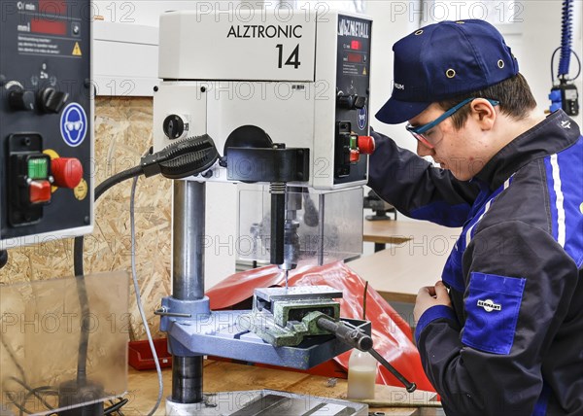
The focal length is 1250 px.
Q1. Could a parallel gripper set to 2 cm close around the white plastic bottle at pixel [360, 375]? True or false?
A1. False.

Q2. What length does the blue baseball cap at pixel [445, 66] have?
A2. Around 27 cm.

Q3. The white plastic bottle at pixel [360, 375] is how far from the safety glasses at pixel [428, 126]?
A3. Around 55 cm.

